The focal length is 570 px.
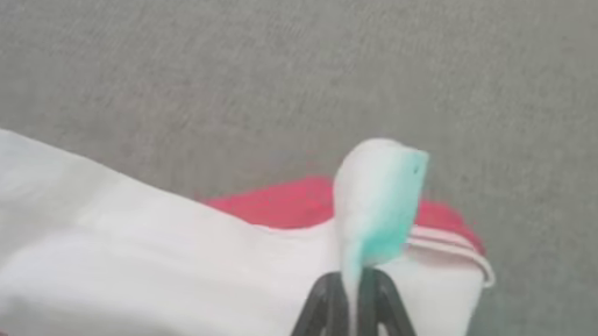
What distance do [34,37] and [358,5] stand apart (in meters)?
0.14

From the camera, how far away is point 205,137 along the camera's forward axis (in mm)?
225

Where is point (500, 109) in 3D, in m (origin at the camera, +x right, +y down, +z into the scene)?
(0.084, -0.024, 0.237)

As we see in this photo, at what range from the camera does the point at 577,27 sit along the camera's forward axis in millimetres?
269

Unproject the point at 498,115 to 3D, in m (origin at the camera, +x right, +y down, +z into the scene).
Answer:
(0.082, -0.022, 0.235)

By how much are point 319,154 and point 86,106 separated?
3.63 inches

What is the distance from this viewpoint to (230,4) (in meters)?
0.27

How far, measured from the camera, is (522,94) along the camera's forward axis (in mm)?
242

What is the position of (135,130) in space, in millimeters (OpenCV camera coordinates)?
(-62, -13, 226)

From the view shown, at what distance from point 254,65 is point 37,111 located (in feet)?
0.28

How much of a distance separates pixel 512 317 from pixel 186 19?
0.18 m

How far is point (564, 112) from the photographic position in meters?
0.24

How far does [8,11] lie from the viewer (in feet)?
0.87

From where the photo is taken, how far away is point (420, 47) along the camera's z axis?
0.26 m

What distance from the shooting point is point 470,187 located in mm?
214

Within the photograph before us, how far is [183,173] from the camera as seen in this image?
0.708 feet
